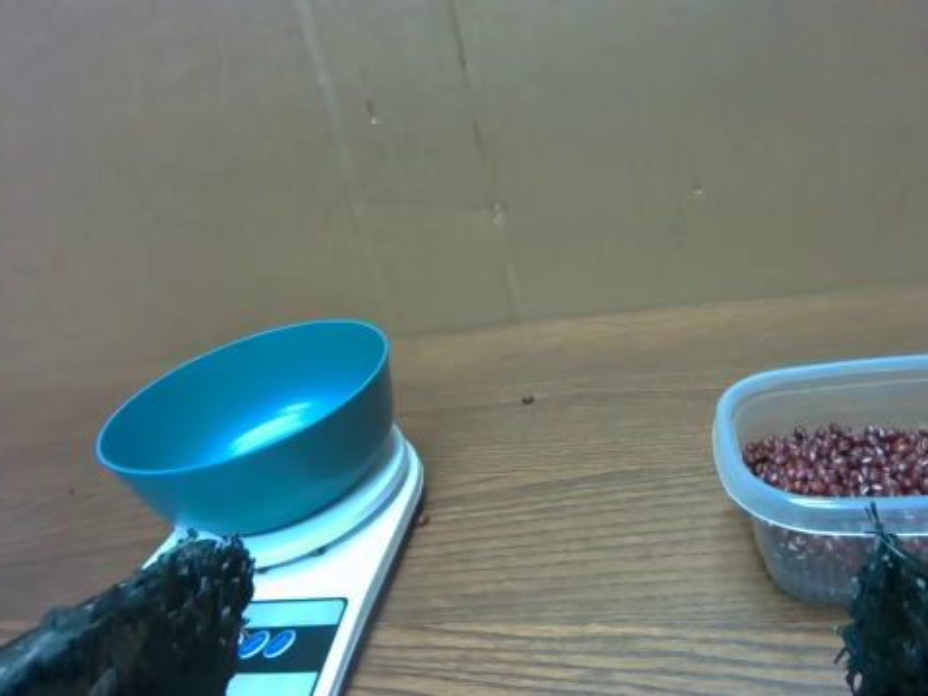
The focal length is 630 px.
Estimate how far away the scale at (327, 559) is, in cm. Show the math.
True span: about 7.9 cm
Edges: (254, 536), (383, 592)
Span in pixels = sqrt((383 - 254)^2 + (592 - 536)^2) = 141 px
Depth = focal length * true span / span in pixels = 630 * 7.9 / 141 = 35.3 cm
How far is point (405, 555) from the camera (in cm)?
36.9
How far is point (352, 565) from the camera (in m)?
0.337
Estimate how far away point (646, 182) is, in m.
0.574
